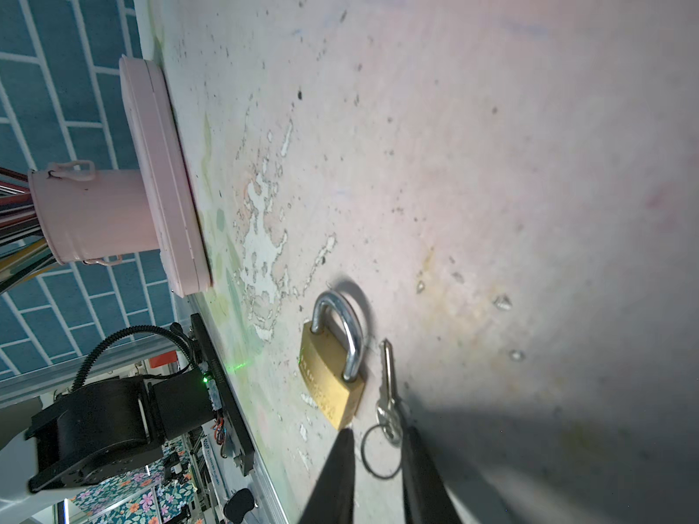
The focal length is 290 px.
<question>Please identify which of the counter at (x=537, y=181) and the brass padlock at (x=330, y=385) is nearest the camera.</question>
<answer>The counter.</answer>
<question>How far does the camera sit from the key at (x=386, y=363)? Roughly is fine. Write numbers in words.</question>
<answer>Ninety-seven millimetres.</answer>
<question>Please give distance of the key at (x=386, y=363) from point (x=343, y=474). Roughly is fine. Write numbers in words.</question>
<answer>Thirty-four millimetres.</answer>
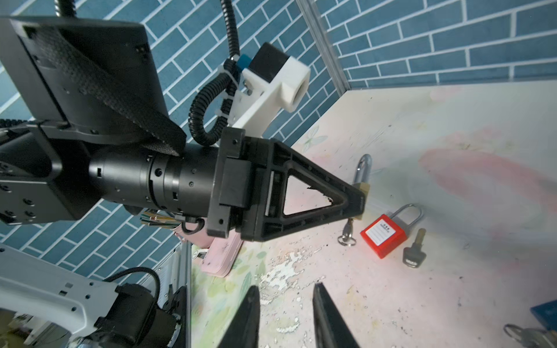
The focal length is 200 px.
<question>Please identify which of point (x=403, y=47) and point (x=390, y=196) is nearest the camera.</question>
<answer>Point (x=390, y=196).</answer>
<question>How far does the camera sit from point (x=180, y=315)? Roughly is fine. Write numbers in words.</question>
<answer>Four hundred twenty-seven millimetres.</answer>
<question>Please give distance of point (x=403, y=47) from point (x=351, y=36). Roughly is fine. Write numbers in words.</question>
<answer>One hundred fifty-eight millimetres.</answer>
